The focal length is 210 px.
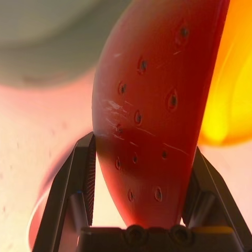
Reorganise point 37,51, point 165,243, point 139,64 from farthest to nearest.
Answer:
point 37,51 → point 139,64 → point 165,243

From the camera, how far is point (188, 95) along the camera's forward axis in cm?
7.1

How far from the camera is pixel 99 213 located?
9.06 inches

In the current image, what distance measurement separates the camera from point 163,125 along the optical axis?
0.08 meters

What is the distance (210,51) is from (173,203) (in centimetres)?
6.1

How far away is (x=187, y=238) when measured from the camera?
62mm

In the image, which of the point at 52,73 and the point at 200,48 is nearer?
the point at 200,48

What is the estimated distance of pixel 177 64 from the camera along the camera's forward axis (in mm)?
71

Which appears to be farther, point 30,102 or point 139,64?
point 30,102

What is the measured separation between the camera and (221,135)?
8.62 inches

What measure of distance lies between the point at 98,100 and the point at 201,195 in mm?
69

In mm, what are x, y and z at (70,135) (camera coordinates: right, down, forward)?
(-47, 8, 174)

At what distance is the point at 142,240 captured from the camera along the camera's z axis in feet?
0.20

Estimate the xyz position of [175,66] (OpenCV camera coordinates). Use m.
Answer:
(0.017, -0.021, 0.072)

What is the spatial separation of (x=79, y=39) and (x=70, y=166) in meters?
0.09

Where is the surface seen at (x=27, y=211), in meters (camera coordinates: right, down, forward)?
(-0.097, 0.085, 0.198)

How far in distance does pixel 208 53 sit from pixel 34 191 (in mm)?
187

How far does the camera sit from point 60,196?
7.8 cm

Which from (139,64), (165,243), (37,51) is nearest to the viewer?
(165,243)

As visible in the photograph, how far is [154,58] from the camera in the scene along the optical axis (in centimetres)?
7.8

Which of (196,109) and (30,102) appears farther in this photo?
(30,102)

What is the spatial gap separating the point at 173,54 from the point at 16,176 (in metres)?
0.17

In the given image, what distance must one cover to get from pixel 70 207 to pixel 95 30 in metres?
0.11
